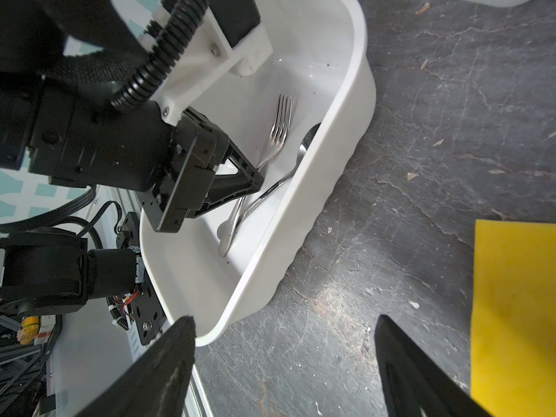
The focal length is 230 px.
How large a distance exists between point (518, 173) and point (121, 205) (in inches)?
21.38

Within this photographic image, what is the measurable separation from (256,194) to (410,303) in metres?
0.15

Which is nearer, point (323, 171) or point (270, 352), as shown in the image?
point (323, 171)

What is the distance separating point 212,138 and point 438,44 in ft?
0.52

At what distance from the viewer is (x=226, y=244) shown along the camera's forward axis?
25.4 centimetres

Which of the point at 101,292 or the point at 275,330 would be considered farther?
the point at 101,292

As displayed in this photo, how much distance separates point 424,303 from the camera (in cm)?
14.1

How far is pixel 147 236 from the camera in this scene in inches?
9.47

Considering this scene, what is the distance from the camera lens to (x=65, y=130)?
0.11 metres

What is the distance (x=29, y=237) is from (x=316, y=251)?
1.023ft

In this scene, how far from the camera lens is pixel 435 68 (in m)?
0.15

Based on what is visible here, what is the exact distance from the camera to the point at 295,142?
0.21 metres

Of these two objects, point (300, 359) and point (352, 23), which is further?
point (300, 359)

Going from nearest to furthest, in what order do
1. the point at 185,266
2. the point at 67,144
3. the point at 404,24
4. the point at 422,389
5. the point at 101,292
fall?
the point at 422,389 < the point at 67,144 < the point at 404,24 < the point at 185,266 < the point at 101,292

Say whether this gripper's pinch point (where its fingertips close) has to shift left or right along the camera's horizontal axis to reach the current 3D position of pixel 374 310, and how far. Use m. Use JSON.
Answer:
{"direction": "right", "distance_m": 0.064}

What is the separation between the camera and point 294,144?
8.36 inches

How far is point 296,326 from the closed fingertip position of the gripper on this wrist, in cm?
10.7

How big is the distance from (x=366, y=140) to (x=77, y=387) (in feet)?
2.19

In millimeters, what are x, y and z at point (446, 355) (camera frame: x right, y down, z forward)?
(95, 77, 132)

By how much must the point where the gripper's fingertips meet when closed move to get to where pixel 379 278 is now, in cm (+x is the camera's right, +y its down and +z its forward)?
(6.8, -0.3, 6.2)

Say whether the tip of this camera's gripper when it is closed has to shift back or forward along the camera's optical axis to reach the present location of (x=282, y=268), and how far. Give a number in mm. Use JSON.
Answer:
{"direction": "forward", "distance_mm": 88}

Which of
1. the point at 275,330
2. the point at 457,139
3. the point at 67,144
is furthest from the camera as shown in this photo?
the point at 275,330

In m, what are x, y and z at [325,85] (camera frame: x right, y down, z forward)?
(0.041, -0.100, 0.198)

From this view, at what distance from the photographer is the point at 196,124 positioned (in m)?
0.13

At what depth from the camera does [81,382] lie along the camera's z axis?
18.49 inches

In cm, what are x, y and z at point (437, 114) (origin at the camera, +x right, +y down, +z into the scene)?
(10.3, -5.7, 14.6)
